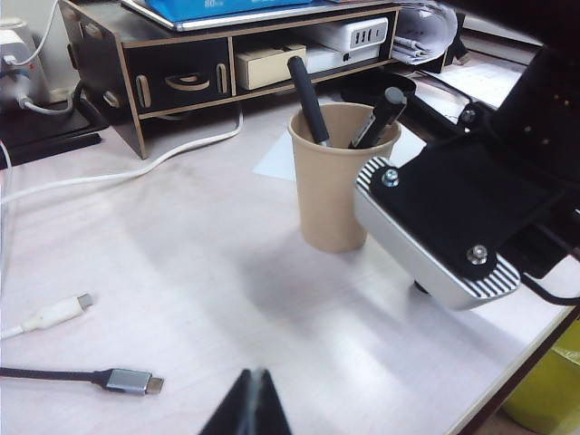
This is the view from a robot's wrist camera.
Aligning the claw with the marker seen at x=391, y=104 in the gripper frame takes 2.4 in to the right and 0.9 in up.
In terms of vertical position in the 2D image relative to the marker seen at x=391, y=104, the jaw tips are further down.
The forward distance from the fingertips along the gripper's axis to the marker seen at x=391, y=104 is 6.6 in.
